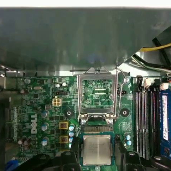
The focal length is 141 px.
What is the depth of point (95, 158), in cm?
14.8
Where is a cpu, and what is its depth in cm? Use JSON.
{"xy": [96, 151], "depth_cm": 14.7}
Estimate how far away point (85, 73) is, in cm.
16.8
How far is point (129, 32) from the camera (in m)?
0.073
